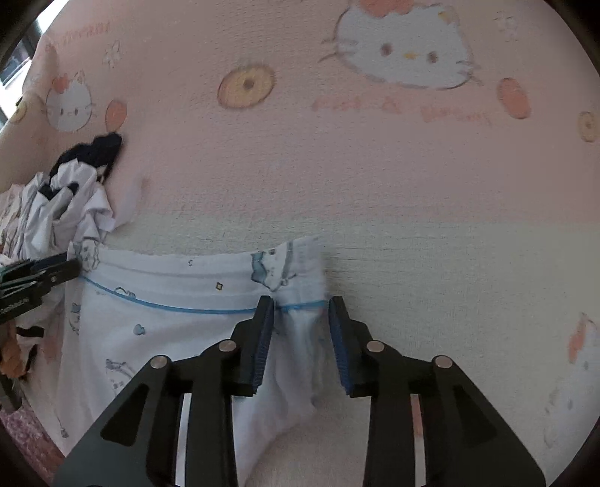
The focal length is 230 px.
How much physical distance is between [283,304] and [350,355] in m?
0.061

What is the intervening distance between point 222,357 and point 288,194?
0.126 meters

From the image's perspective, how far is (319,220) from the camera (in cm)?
16.0

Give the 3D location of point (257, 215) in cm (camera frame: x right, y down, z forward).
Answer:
(-3.1, -2.6, 16.9)

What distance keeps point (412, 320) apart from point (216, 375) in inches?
4.70

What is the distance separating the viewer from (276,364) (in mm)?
129

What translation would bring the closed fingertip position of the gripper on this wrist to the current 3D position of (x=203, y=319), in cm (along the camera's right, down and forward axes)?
(-6.6, 1.1, 1.3)

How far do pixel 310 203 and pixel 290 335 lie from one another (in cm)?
9.2

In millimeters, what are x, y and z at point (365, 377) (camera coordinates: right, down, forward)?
(23, 44, 69)

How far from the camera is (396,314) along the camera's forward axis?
13.4 cm

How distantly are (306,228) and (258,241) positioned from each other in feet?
0.117

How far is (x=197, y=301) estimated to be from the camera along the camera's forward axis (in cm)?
14.5

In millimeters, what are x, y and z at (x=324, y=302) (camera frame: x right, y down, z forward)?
(14, 31, 130)

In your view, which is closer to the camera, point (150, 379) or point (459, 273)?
point (150, 379)

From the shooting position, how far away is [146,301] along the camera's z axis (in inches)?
5.92

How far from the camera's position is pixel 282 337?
13.0 centimetres

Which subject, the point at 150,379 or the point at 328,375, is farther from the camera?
the point at 328,375

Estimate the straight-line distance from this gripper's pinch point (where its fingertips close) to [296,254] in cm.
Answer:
3.4

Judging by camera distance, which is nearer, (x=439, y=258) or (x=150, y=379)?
(x=150, y=379)

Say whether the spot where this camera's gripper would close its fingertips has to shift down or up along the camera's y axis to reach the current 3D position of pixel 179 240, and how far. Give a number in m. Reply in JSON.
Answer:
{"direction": "up", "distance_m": 0.044}

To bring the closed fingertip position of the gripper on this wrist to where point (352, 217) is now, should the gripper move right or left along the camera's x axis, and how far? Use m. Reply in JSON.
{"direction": "right", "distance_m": 0.036}

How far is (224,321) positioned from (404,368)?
4.45 inches

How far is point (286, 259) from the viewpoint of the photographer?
0.136 metres

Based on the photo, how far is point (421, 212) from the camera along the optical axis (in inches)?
5.81

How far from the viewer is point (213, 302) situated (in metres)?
0.143
